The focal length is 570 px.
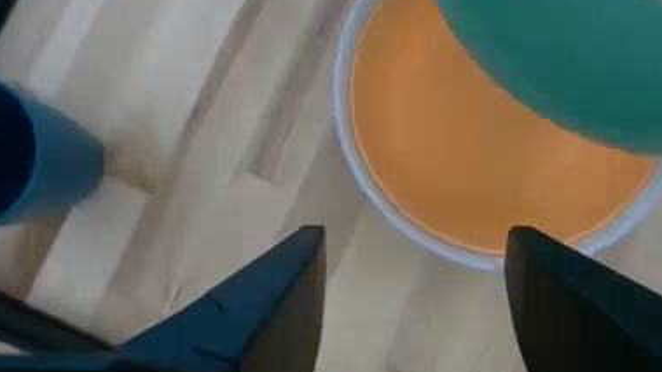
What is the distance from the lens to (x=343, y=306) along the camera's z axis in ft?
1.220

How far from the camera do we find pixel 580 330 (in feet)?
0.246

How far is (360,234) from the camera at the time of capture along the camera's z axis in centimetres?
37.3

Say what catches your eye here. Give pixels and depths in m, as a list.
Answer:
- orange bowl [468,154]: 0.349 m

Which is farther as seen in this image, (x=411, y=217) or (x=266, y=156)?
(x=266, y=156)

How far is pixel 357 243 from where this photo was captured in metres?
0.373

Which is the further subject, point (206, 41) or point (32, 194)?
point (206, 41)

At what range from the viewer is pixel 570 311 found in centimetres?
7.7

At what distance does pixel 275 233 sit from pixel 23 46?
211 mm

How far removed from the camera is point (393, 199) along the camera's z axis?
0.288m

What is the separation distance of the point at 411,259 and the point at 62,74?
0.263 m

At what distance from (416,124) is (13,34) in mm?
277

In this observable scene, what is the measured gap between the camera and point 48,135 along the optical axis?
29.6cm

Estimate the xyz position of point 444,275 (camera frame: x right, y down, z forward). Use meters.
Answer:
(0.075, 0.058, 0.370)

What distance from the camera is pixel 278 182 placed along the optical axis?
1.233ft

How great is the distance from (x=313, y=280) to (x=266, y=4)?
0.321m

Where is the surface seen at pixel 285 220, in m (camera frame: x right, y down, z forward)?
(-0.029, 0.022, 0.375)

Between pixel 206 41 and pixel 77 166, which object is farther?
pixel 206 41
